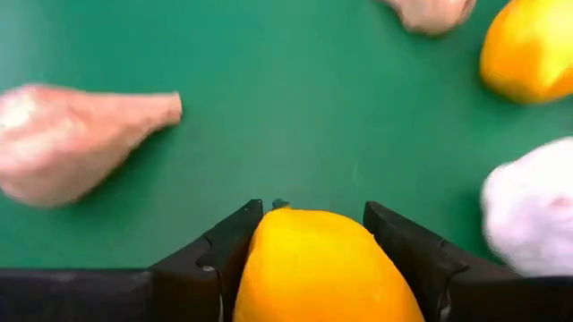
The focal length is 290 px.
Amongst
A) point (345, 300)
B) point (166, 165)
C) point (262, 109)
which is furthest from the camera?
point (262, 109)

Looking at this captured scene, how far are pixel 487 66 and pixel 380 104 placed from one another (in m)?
0.059

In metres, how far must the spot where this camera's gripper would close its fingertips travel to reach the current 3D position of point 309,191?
0.023

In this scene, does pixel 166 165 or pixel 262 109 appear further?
pixel 262 109

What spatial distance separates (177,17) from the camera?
7.10 inches

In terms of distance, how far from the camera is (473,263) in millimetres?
63

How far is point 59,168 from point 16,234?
0.147ft

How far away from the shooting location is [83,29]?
0.168 m

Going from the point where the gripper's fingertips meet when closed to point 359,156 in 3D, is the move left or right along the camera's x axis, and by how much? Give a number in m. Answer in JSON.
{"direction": "right", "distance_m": 0.025}

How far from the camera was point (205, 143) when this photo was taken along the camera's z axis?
13.8cm

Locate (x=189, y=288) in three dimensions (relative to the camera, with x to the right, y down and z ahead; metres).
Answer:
(-0.013, 0.016, 0.037)

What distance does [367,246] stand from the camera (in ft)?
0.243

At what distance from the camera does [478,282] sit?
0.054m

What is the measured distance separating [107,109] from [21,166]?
0.112ft

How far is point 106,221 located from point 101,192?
0.014 metres

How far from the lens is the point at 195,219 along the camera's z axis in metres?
0.117

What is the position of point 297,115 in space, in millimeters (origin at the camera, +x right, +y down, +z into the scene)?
(5, -25, 152)

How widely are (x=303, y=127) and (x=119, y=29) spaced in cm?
12.7

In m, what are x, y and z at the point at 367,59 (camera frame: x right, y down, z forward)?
(0.048, -0.064, 0.177)

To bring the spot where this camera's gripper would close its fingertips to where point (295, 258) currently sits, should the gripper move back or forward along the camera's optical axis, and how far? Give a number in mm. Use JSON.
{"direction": "back", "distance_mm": 41}

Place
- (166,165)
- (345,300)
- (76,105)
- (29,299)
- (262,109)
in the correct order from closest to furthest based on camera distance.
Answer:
(29,299), (345,300), (76,105), (166,165), (262,109)

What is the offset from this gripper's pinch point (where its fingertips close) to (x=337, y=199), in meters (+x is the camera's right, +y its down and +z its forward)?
(0.012, -0.003, 0.022)

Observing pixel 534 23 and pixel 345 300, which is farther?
pixel 534 23

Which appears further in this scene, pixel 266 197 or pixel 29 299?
pixel 266 197

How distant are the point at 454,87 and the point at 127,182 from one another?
18.3 cm

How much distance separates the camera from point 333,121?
0.499 feet

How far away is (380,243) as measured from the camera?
91 millimetres
